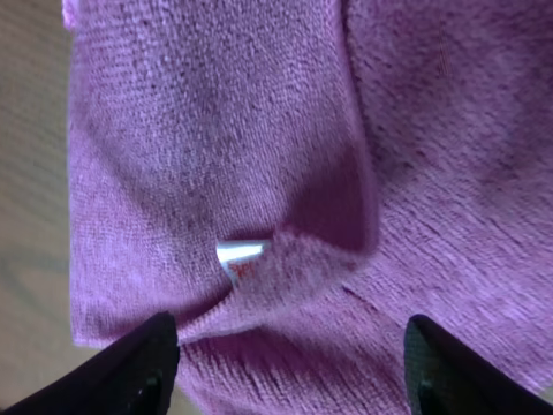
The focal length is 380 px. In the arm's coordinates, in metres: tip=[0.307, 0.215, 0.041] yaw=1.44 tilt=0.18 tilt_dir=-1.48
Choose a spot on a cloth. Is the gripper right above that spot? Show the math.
Cloth: at (413, 137)
Where the gripper would land: (314, 233)
Offset right in the picture ≈ 0.031 m
Offset up in the picture ≈ 0.040 m
Picture right, in the arm's axes = (cos(yaw), sin(yaw)) = (cos(1.44), sin(1.44)) = (0.130, 0.991)
Picture up, in the arm's axes = (-sin(yaw), cos(yaw)) = (-0.991, 0.130)
Move = offset right × picture right + offset up × picture up = 0.031 × (0.130, 0.991) + 0.040 × (-0.991, 0.130) = (-0.036, 0.036) m
New position = tip + move = (0.307, 0.215) + (-0.036, 0.036) = (0.271, 0.251) m
Distance to move = √((-0.036)² + 0.036²) = 0.051 m
Lined up (within 0.02 m)? 0.051 ≥ 0.02, so no
